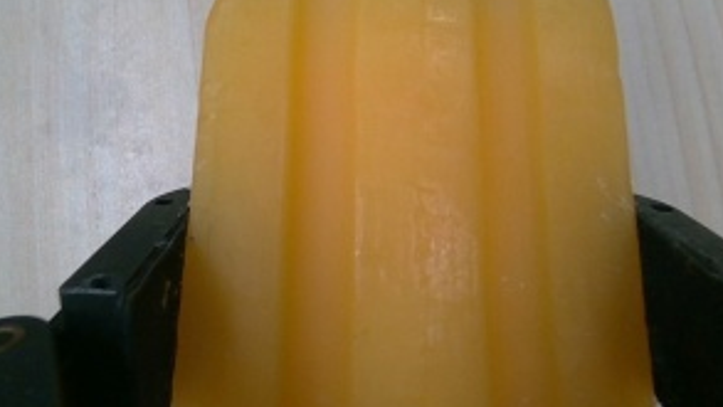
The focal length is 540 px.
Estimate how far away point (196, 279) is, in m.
0.077
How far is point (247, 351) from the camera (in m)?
0.074
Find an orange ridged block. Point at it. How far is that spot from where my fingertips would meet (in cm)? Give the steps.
Where the fingertips would meet: pixel (392, 208), depth ≈ 11.2 cm
Orange ridged block: pixel (413, 316), depth ≈ 7.3 cm
Forward = object depth - fingertip depth = 7.3 - 11.2 = -3.9 cm
Right of the fingertips ≈ 0.0 cm
Down from the fingertips ≈ 1.3 cm
Straight-line distance = √(forward² + right² + down²) = √((-3.9)² + 0.0² + 1.3²) = 4.1 cm
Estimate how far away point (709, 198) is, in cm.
17.5
